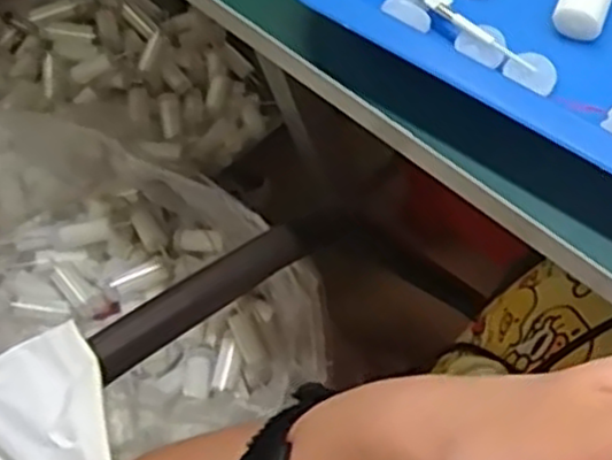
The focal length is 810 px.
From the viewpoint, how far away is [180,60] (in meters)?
0.933

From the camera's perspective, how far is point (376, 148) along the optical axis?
95.2 centimetres

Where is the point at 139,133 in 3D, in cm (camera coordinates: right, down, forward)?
(-16.3, -10.3, 90.1)

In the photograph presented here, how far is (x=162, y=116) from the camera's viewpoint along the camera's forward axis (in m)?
0.894

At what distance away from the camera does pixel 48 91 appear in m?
0.868

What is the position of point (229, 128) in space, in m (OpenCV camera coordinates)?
(-0.076, -0.113, 0.915)

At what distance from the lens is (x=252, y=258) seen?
1.522 ft

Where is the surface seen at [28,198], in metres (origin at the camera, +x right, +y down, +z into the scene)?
(-0.262, -0.037, 0.895)

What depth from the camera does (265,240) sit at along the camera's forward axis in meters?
0.467

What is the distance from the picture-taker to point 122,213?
0.798 metres

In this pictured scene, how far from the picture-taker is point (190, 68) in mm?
938

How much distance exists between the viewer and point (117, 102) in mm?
893
